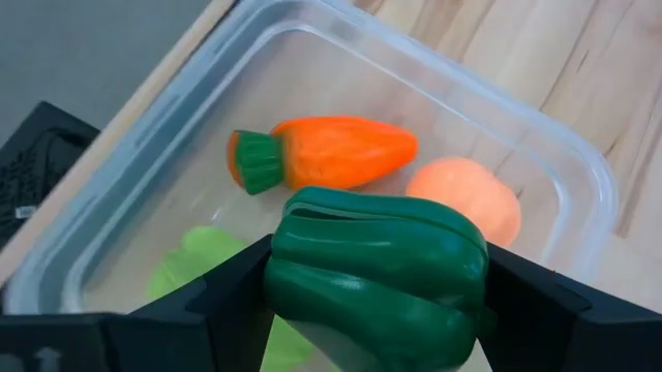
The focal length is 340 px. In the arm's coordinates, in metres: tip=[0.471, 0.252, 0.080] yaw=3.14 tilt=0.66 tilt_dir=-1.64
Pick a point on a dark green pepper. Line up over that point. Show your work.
Dark green pepper: pixel (378, 270)
Going straight down, the gripper lands at: (365, 247)
Gap right in the image ≈ -0.002 m
Gap up in the image ≈ -0.010 m
Image right, in the arm's axes = (cos(yaw), sin(yaw)) = (cos(3.14), sin(3.14)) = (-1.000, 0.002)
Image up, in the arm's axes = (-sin(yaw), cos(yaw)) = (-0.002, -1.000)
Move = gap right × image right + gap up × image up = -0.002 × (-1.000, 0.002) + (-0.010) × (-0.002, -1.000) = (0.002, 0.010) m
New position = tip + move = (0.471, 0.252) + (0.002, 0.010) = (0.473, 0.262) m
Distance to move = √(0.002² + 0.010²) = 0.010 m
Lined up already (within 0.02 m)? 0.010 < 0.02, so yes
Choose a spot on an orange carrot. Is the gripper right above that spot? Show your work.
Orange carrot: pixel (326, 155)
Going straight down, the gripper lands at: (365, 247)
Gap right in the image ≈ -0.012 m
Gap up in the image ≈ 0.046 m
Image right, in the arm's axes = (cos(yaw), sin(yaw)) = (cos(3.14), sin(3.14)) = (-1.000, 0.002)
Image up, in the arm's axes = (-sin(yaw), cos(yaw)) = (-0.002, -1.000)
Move = gap right × image right + gap up × image up = -0.012 × (-1.000, 0.002) + 0.046 × (-0.002, -1.000) = (0.012, -0.046) m
New position = tip + move = (0.471, 0.252) + (0.012, -0.046) = (0.483, 0.206) m
Distance to move = √(0.012² + (-0.046)²) = 0.048 m
Lined up (within 0.02 m)? 0.048 ≥ 0.02, so no
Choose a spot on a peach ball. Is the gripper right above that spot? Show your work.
Peach ball: pixel (462, 202)
Going straight down, the gripper lands at: (365, 247)
Gap right in the image ≈ 0.045 m
Gap up in the image ≈ 0.023 m
Image right, in the arm's axes = (cos(yaw), sin(yaw)) = (cos(3.14), sin(3.14)) = (-1.000, 0.002)
Image up, in the arm's axes = (-sin(yaw), cos(yaw)) = (-0.002, -1.000)
Move = gap right × image right + gap up × image up = 0.045 × (-1.000, 0.002) + 0.023 × (-0.002, -1.000) = (-0.045, -0.023) m
New position = tip + move = (0.471, 0.252) + (-0.045, -0.023) = (0.426, 0.229) m
Distance to move = √((-0.045)² + (-0.023)²) = 0.051 m
Lined up (within 0.02 m)? 0.051 ≥ 0.02, so no
